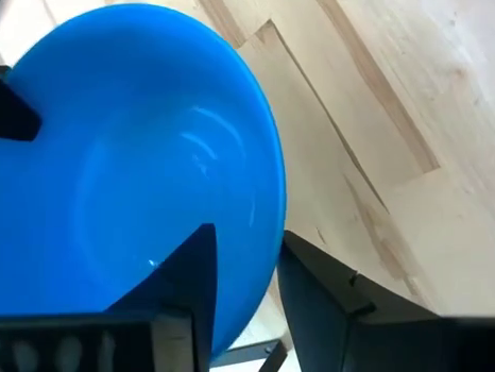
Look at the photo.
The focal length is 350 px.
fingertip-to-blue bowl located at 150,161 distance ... 6.4cm
